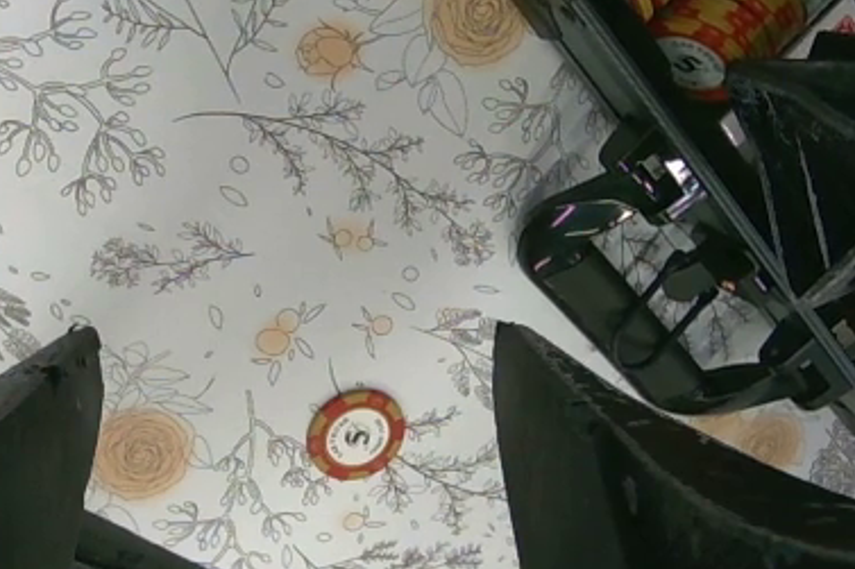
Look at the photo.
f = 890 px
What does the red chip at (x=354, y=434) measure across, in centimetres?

That'd be about 3.9cm.

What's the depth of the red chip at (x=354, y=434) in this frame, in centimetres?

35.0cm, roughly.

